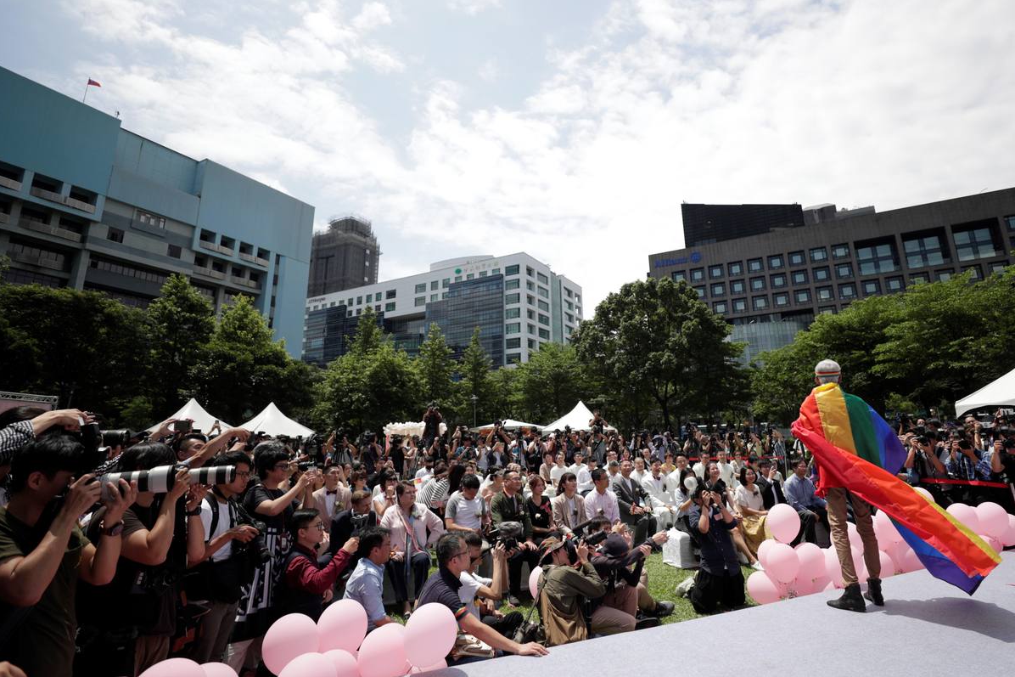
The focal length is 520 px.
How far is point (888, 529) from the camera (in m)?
5.50
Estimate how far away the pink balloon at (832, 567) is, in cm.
533.6
